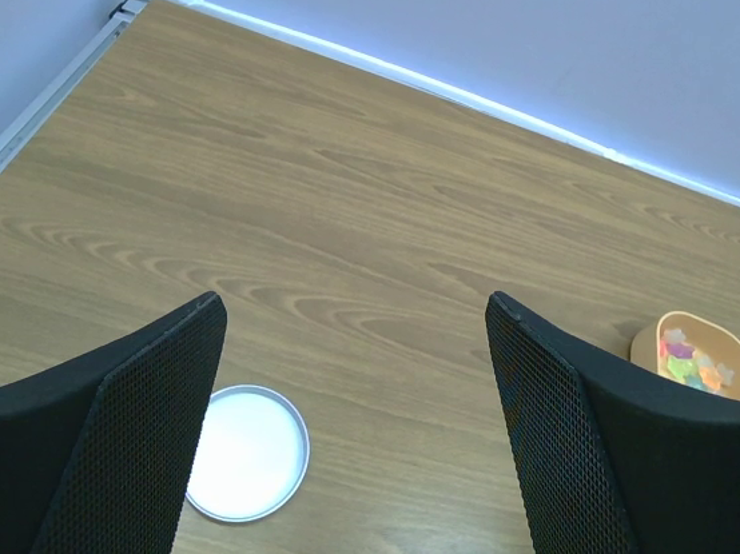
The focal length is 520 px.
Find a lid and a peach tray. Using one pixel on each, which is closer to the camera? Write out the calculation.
Lid: at (250, 454), depth ≈ 34.9 cm
Peach tray: at (652, 338), depth ≈ 45.4 cm
Compare the depths: 34.9 < 45.4
Closer: lid
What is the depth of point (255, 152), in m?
0.496
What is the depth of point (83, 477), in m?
0.080
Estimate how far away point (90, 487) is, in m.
0.082
